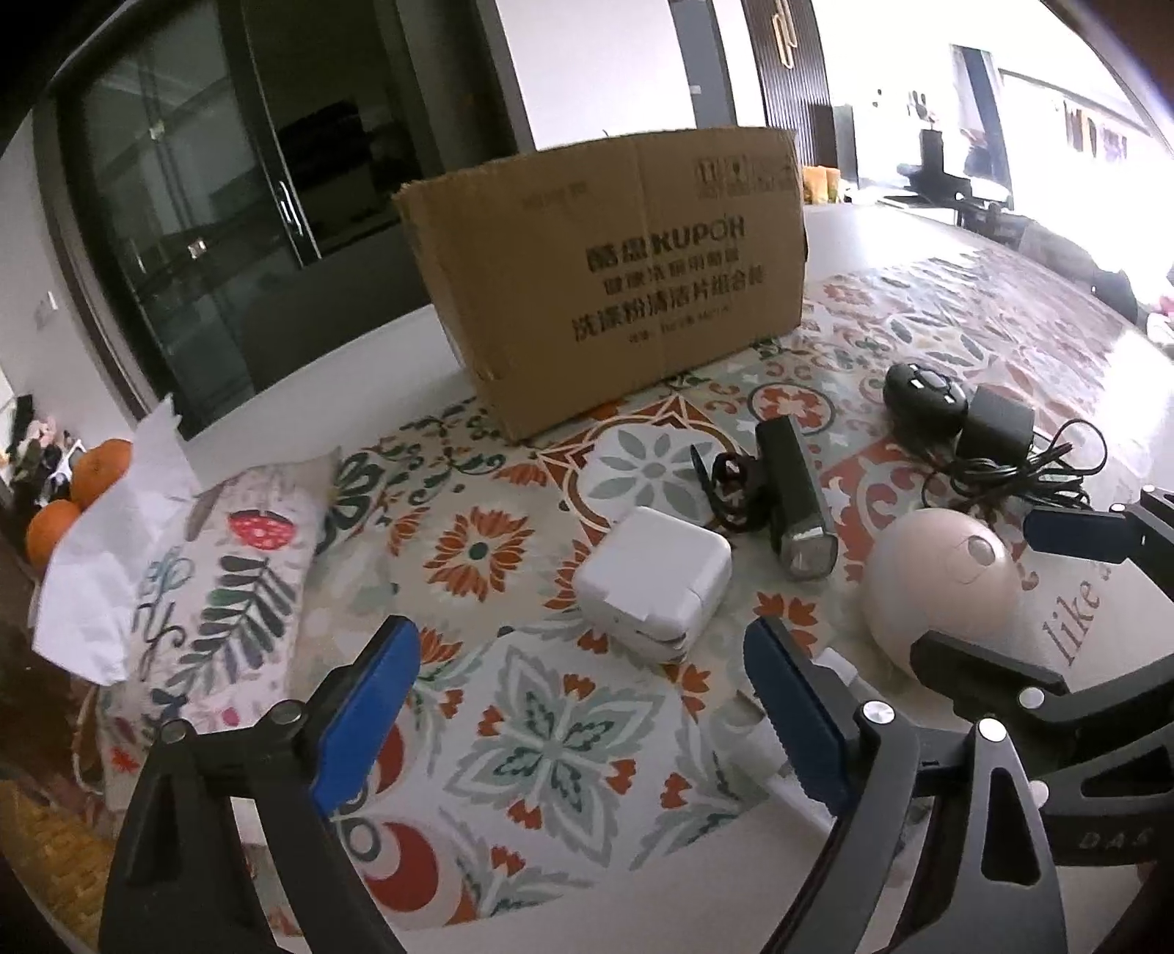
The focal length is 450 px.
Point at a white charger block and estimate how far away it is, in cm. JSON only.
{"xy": [650, 588], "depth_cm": 14.2}
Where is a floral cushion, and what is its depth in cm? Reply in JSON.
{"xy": [213, 627], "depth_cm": 13.4}
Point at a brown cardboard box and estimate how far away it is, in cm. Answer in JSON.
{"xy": [585, 273], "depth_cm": 20.3}
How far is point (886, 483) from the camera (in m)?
0.182
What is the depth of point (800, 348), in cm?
27.8
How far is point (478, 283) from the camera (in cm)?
18.5
